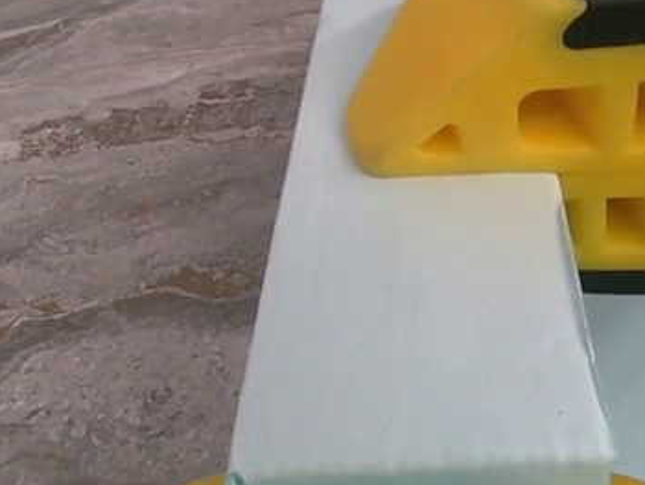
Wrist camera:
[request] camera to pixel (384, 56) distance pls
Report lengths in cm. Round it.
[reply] 10cm
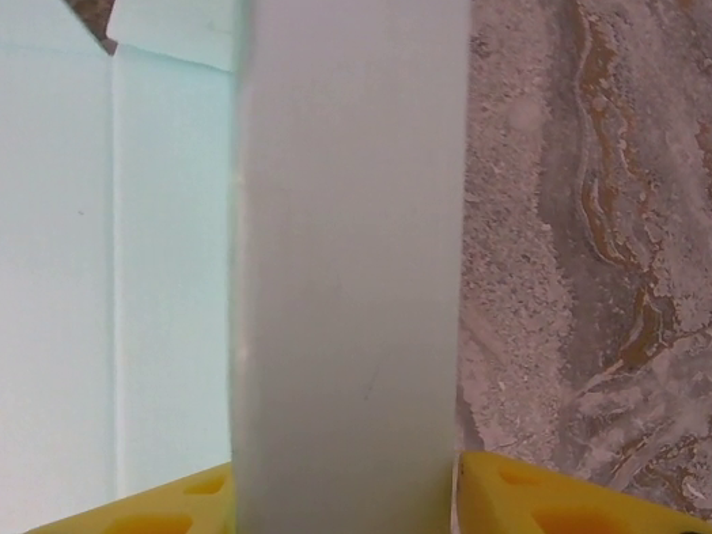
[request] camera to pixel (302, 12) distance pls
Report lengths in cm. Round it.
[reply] 8cm
